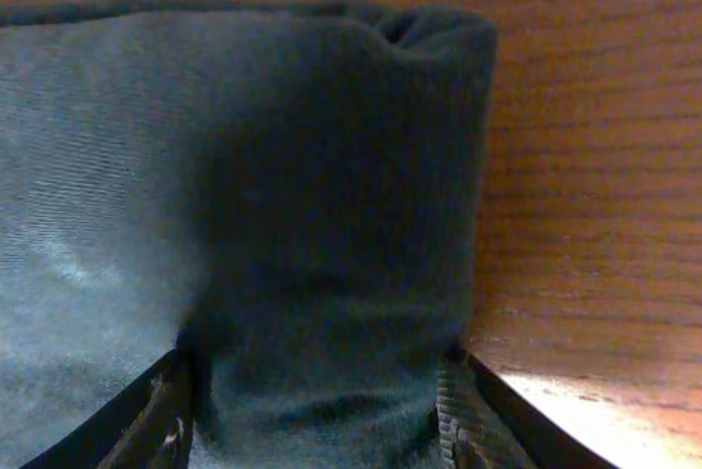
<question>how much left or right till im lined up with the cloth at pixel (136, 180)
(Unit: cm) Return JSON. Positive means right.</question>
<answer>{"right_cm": -3.2}</answer>
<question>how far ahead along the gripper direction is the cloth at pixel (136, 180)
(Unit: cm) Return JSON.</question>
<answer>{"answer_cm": 1.2}</answer>
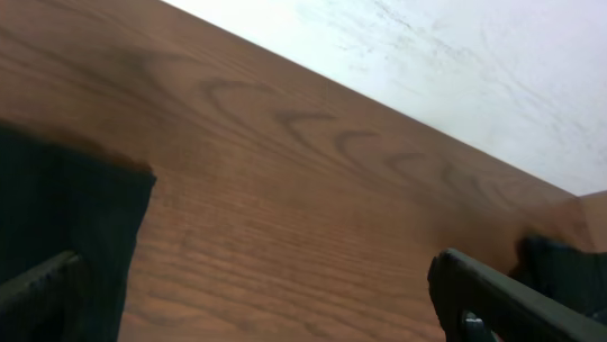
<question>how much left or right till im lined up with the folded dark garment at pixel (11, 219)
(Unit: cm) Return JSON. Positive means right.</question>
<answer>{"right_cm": -18.2}</answer>
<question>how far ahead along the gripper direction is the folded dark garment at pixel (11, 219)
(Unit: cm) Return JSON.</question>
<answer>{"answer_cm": 14.1}</answer>
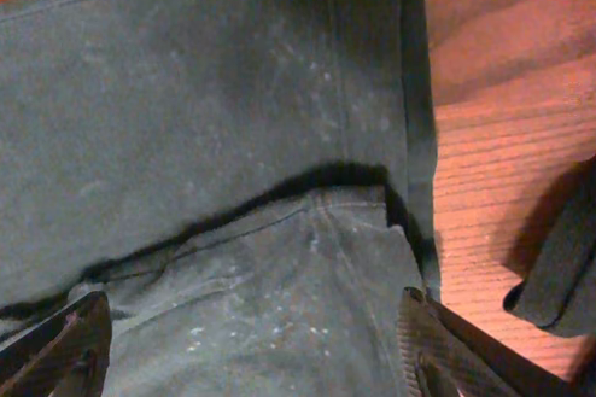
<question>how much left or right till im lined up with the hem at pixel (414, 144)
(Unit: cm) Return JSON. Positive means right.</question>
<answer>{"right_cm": 6.1}</answer>
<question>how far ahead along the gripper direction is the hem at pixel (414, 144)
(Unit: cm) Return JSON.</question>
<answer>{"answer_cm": 6.6}</answer>
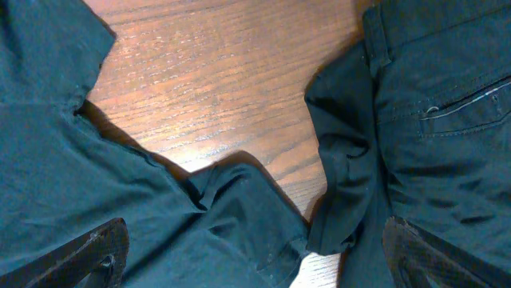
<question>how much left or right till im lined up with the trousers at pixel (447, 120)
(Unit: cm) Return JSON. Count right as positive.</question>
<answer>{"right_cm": 16.2}</answer>
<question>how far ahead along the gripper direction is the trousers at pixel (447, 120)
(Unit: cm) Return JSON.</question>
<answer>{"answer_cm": 13.3}</answer>
